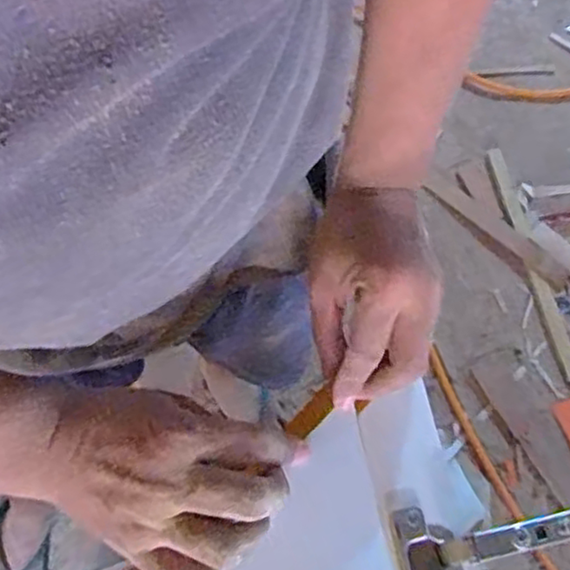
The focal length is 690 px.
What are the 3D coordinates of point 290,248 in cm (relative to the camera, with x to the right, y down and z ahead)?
(0.4, -2.5, 47.9)

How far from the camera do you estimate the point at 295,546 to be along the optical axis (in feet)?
1.36

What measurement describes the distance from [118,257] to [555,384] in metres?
1.23

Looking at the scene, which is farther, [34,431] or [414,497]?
[414,497]

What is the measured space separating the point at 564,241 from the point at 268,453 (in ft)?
3.90

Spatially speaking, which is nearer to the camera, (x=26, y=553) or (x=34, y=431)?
(x=34, y=431)

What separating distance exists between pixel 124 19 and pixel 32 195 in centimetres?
6.2

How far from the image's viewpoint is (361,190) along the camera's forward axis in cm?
41.1

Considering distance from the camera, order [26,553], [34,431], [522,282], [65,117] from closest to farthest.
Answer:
[65,117], [34,431], [26,553], [522,282]

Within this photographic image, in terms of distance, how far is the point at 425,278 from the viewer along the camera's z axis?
0.39 meters

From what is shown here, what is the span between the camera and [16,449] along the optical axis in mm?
372

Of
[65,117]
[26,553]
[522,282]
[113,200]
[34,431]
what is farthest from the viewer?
[522,282]

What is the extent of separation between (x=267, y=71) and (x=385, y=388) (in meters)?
0.23

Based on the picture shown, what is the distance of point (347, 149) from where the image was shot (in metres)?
0.41

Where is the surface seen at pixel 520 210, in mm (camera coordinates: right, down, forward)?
(499, -158, 1424)

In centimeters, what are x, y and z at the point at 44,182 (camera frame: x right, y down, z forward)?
(-7.4, -3.2, 21.4)

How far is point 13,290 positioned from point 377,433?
26.5 centimetres

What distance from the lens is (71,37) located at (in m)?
0.19

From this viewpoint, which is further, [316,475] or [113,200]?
[316,475]

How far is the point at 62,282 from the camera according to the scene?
0.830 feet

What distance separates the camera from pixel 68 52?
0.19m

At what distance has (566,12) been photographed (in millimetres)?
1612

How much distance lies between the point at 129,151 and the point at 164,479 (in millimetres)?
203
